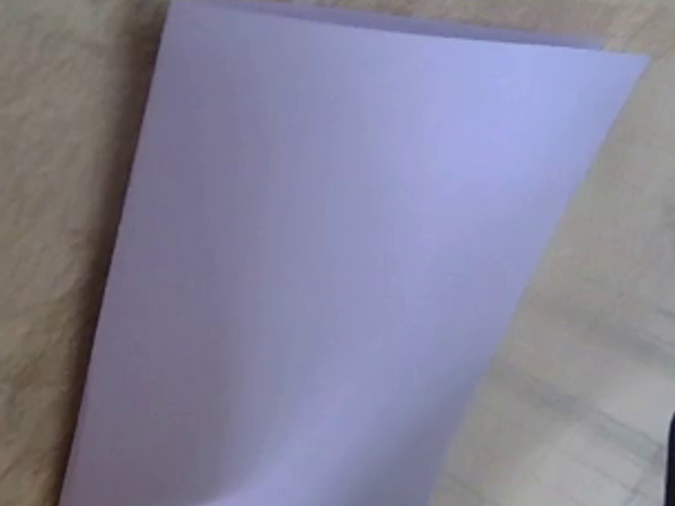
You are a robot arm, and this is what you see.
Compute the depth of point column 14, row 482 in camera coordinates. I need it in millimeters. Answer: roughly 70 millimeters
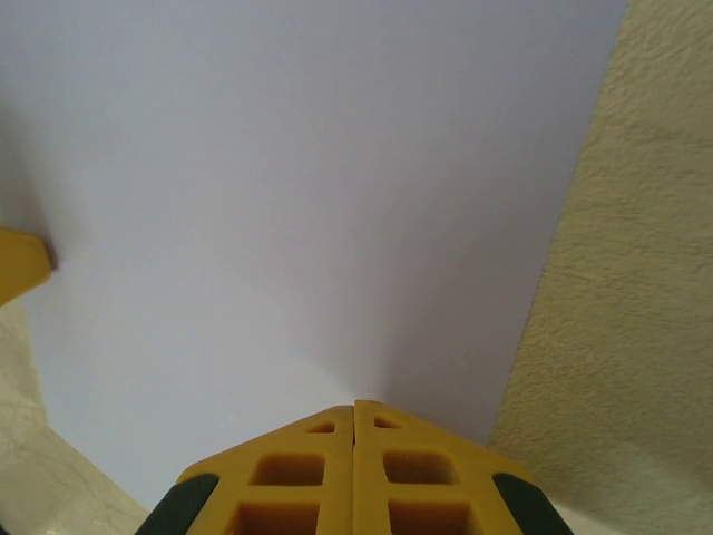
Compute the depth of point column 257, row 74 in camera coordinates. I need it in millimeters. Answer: roughly 90 millimeters
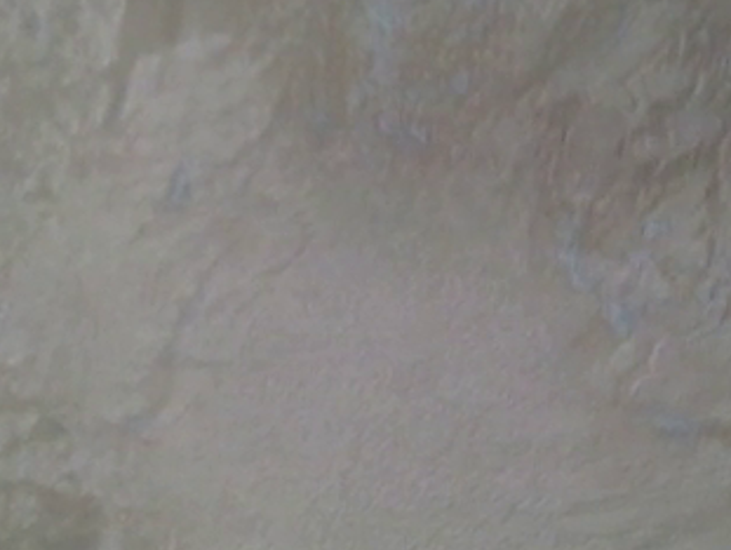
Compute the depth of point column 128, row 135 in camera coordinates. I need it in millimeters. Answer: roughly 202 millimeters
